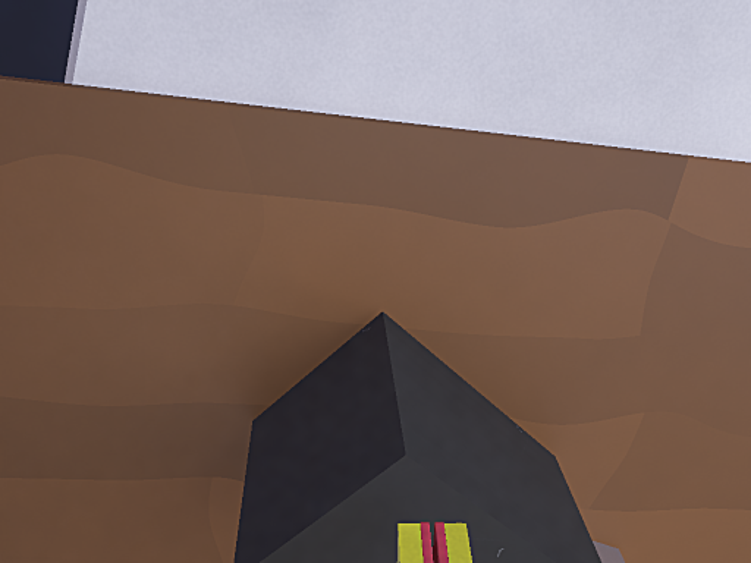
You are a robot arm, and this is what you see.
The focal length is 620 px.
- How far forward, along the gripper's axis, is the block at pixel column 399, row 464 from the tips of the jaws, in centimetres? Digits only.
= 0.9
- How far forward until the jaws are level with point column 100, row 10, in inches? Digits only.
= 2.0
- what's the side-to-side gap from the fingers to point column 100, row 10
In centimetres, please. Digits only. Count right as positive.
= -5.9
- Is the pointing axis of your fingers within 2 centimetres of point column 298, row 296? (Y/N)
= N.
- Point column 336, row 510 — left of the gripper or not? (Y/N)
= Y.
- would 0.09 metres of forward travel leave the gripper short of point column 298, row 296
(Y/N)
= N.
